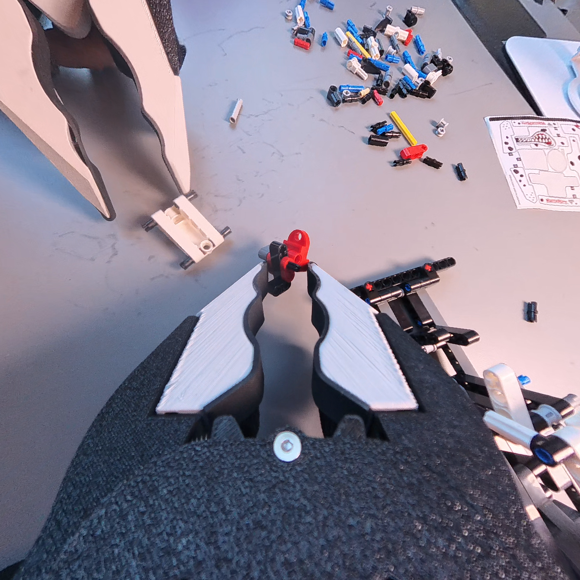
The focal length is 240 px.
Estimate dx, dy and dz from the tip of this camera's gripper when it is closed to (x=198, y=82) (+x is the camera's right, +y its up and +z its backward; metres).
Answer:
(-0.077, 0.161, -0.053)

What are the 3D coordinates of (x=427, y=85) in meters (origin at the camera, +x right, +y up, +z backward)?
(0.134, 0.199, -0.237)

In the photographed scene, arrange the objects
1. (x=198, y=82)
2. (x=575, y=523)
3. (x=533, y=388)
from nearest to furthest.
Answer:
(x=575, y=523), (x=533, y=388), (x=198, y=82)

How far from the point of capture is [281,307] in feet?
0.531

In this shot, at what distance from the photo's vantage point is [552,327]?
0.618 ft

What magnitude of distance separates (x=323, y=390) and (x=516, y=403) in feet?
0.278

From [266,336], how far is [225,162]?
136 millimetres

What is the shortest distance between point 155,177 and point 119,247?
0.058 m

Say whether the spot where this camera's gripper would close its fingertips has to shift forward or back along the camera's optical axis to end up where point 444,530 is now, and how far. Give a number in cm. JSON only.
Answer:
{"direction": "back", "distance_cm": 11.2}

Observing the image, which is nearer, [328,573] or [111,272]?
[328,573]

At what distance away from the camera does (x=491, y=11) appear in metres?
0.310

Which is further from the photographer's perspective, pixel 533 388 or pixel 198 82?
pixel 198 82

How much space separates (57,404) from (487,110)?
0.428 m

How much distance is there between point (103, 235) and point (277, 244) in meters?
0.116

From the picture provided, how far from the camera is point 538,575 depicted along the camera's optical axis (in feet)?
0.129

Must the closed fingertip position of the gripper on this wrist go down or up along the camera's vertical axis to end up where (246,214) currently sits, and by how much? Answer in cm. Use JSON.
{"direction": "up", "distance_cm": 4.0}

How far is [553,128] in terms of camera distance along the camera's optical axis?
247 mm

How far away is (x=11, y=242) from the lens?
148mm

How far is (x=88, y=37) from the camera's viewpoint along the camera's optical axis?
14.6 centimetres

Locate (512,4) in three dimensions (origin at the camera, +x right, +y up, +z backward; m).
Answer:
(0.296, 0.379, -0.323)

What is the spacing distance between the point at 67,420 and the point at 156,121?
16.7 centimetres

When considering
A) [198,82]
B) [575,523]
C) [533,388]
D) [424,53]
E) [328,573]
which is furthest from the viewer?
[424,53]

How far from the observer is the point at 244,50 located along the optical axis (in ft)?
0.736

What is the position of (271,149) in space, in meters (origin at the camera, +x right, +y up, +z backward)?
(-0.015, 0.114, -0.198)

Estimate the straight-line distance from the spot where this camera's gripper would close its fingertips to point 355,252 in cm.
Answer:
5.9

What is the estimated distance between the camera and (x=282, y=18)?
0.245 meters

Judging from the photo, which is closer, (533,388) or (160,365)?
(160,365)
